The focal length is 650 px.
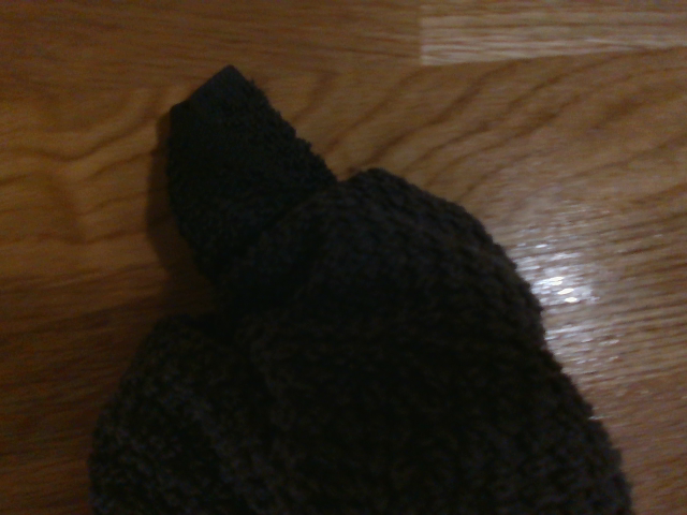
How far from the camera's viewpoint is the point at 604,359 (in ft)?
0.608

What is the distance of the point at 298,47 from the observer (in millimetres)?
181

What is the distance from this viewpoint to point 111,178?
175mm

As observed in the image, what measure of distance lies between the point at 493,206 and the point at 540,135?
0.025m

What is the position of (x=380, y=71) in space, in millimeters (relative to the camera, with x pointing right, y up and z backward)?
(10, 51, -183)

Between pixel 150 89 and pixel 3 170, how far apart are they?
0.143 feet

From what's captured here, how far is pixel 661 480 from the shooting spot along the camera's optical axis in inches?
7.30

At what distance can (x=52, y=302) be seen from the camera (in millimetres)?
172

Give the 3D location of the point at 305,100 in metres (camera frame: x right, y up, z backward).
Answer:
(-0.011, 0.042, -0.180)

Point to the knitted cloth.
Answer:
(365, 364)

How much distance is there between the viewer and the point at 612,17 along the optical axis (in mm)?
190

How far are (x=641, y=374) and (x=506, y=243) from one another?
0.177 feet

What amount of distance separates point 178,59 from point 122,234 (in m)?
0.050

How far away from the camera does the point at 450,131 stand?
18.4 cm

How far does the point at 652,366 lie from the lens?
187 mm
